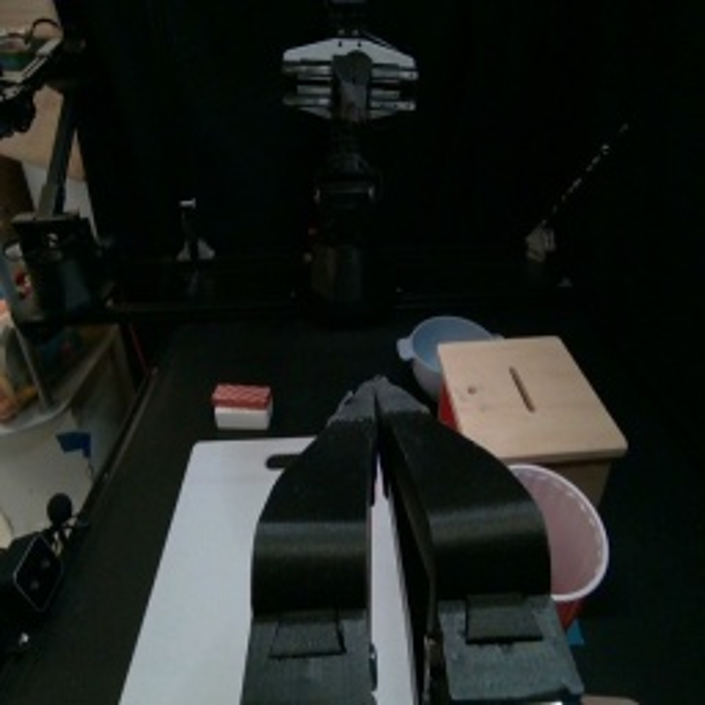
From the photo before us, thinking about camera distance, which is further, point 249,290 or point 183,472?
point 249,290

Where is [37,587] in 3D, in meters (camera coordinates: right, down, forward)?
(-0.292, 0.161, 0.391)

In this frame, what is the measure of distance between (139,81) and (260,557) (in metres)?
0.852

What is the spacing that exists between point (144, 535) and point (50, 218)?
410 mm

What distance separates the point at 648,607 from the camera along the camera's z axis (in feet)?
1.342

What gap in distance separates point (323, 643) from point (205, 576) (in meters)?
0.409

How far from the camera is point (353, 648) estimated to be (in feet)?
0.221

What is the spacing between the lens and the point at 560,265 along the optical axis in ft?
2.805

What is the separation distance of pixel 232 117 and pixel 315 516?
80.9cm

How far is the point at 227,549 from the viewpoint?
44.8cm

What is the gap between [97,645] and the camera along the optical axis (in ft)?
1.234

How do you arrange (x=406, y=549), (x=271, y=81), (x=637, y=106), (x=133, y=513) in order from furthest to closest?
1. (x=271, y=81)
2. (x=637, y=106)
3. (x=133, y=513)
4. (x=406, y=549)

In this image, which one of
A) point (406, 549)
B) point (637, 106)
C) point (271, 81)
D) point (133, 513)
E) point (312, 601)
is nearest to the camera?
point (312, 601)

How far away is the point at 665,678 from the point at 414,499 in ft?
1.375

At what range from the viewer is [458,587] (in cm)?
7.1

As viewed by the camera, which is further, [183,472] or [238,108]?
[238,108]

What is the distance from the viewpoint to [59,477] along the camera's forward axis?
77.8 centimetres

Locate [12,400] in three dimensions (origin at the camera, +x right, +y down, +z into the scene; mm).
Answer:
(-593, 61, 737)

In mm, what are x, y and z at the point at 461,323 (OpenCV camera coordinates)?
(161, -34, 655)

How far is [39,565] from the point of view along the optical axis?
397mm

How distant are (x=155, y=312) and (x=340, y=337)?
323 millimetres

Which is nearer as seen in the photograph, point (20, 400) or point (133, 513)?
point (133, 513)

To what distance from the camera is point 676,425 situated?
56.6cm
